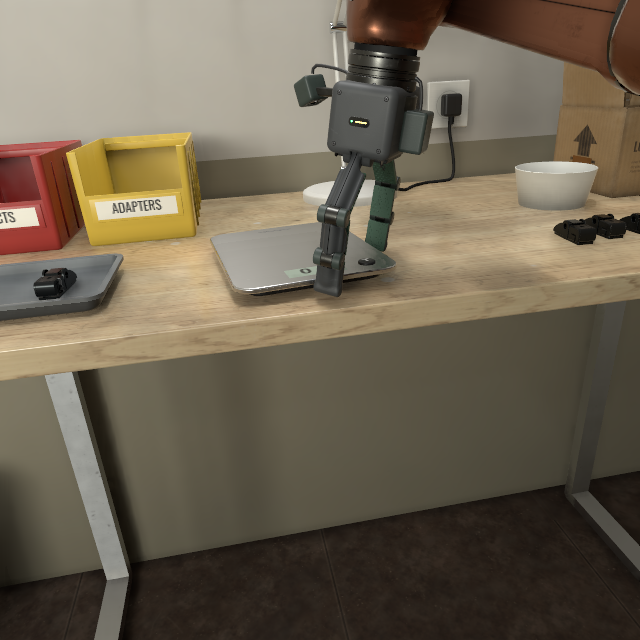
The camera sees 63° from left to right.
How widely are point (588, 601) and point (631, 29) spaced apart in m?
1.258

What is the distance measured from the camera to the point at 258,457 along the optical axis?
1.262 m

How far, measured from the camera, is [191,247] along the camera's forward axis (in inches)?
27.42

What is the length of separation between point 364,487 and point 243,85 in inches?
38.67

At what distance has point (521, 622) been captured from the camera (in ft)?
3.682

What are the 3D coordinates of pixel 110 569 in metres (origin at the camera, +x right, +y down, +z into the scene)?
(-0.489, 0.583, 1.229)

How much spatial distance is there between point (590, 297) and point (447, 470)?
0.962 m

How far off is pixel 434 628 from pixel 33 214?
1096mm

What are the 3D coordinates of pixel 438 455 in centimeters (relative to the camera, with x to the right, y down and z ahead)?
(30.7, 35.1, 136.3)

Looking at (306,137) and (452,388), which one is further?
(452,388)

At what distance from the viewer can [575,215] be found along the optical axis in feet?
2.448

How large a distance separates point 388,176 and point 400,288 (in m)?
0.135

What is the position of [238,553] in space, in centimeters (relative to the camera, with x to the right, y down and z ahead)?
(-20.6, 58.9, 132.8)

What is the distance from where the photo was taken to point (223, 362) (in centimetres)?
114.6

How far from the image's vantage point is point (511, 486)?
1456mm

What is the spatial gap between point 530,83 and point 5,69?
94.5 cm

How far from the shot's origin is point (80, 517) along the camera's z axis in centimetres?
123.6

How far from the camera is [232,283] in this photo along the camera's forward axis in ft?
1.658

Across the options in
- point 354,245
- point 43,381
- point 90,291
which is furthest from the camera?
point 43,381

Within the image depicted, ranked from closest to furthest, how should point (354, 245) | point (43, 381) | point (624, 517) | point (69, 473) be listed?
point (354, 245) < point (43, 381) < point (69, 473) < point (624, 517)

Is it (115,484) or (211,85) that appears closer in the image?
(211,85)

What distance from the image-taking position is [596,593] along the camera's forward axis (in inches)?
46.27

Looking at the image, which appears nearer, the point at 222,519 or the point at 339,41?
the point at 339,41
